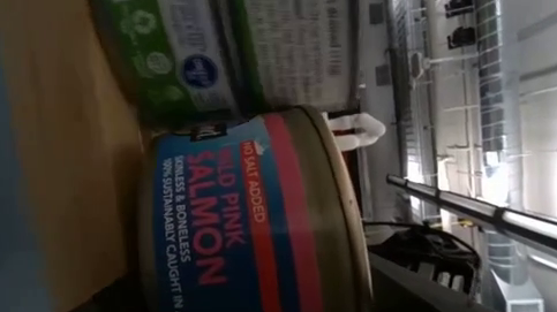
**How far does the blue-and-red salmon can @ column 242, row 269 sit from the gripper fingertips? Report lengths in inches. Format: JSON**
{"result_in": 1.4}

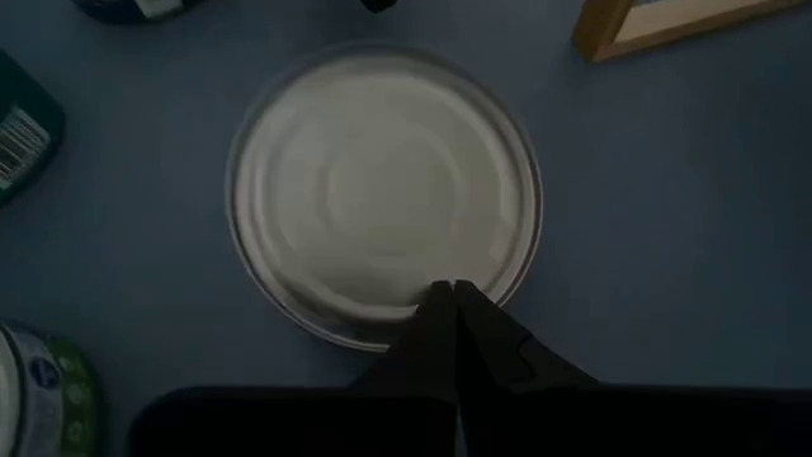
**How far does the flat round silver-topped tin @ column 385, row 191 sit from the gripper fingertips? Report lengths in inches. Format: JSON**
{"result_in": 1.7}

